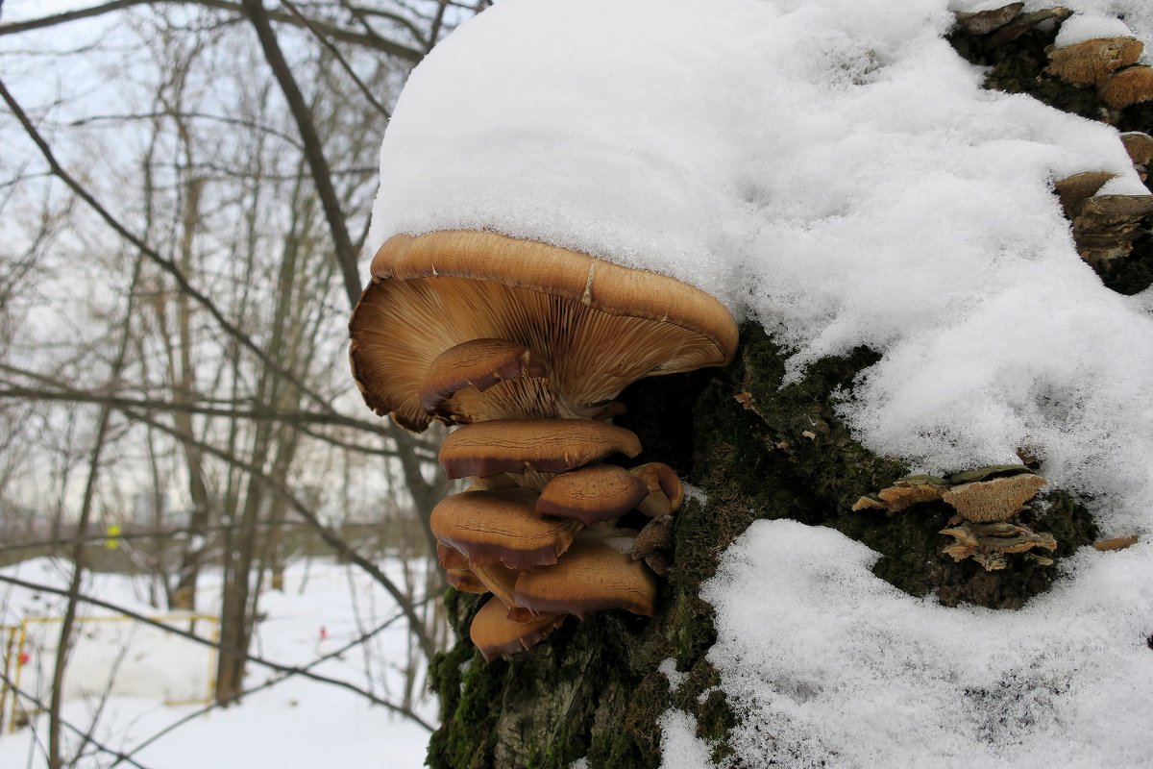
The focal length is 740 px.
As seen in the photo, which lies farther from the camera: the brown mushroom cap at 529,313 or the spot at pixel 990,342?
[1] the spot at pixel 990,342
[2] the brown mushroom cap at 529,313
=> [2] the brown mushroom cap at 529,313
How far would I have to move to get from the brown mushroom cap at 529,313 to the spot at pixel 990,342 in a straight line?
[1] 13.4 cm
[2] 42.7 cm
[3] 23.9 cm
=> [1] 13.4 cm
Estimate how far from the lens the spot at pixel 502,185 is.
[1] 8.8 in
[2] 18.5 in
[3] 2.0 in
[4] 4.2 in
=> [1] 8.8 in
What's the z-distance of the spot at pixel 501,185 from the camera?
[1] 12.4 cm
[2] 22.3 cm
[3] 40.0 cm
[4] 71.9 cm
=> [2] 22.3 cm
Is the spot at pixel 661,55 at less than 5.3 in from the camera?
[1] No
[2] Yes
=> [1] No
